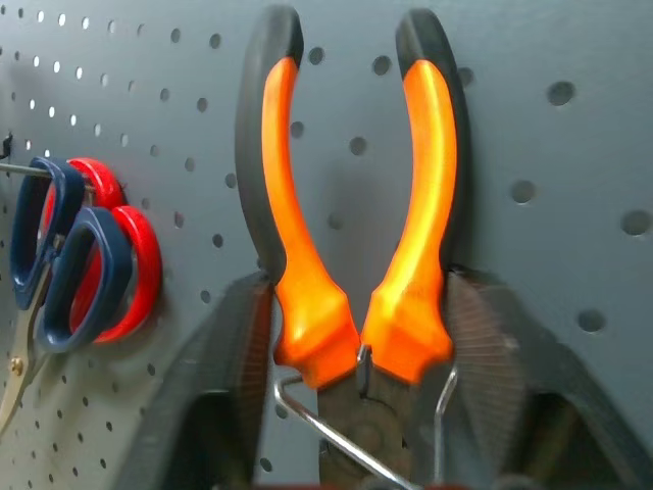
* **direct distance pixel [464, 80]–pixel [596, 293] (centimetres):** 7.0
* **straight-line distance pixel [500, 233] to pixel [233, 320] (centimetres):** 8.2
* **camera depth of pixel [155, 129] (centimetres):** 18.5
* **distant one of pixel [464, 80], pixel [100, 153]:** pixel [100, 153]
* **more distant of pixel [384, 76] / pixel [233, 320]:** pixel [384, 76]
* **depth at pixel [500, 233] (centimetres):** 11.7
